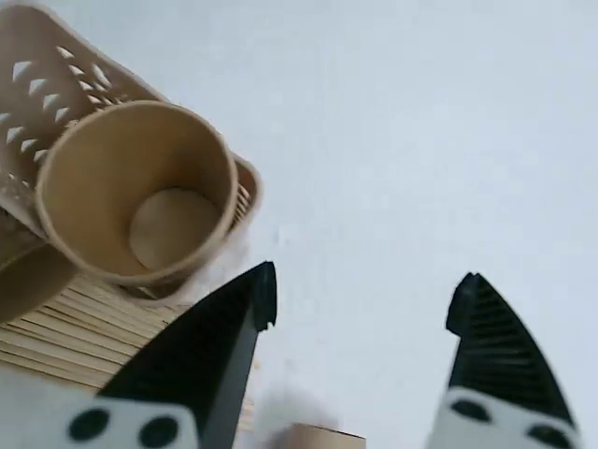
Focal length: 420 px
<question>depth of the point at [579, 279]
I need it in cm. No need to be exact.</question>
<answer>35cm</answer>
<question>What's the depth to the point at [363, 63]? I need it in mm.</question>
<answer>372mm</answer>
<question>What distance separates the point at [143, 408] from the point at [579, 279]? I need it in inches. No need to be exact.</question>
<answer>15in</answer>
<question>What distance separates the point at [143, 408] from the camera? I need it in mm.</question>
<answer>76mm</answer>
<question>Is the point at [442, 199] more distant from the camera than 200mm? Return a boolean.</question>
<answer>true</answer>
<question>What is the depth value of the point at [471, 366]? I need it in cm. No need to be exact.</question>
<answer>9cm</answer>
